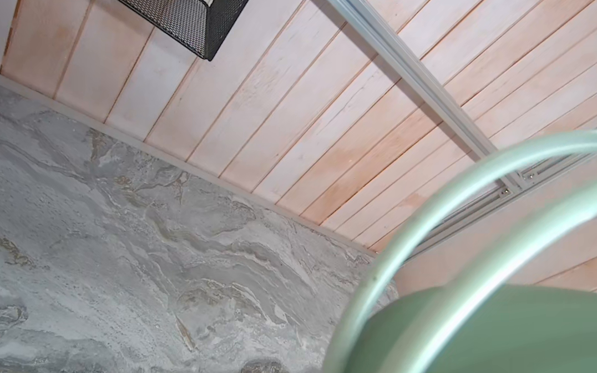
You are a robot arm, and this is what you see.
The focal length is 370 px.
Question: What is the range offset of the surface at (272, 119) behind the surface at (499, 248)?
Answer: 0.635 metres

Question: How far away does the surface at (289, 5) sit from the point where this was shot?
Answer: 0.567 metres

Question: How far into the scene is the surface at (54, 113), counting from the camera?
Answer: 0.578 metres

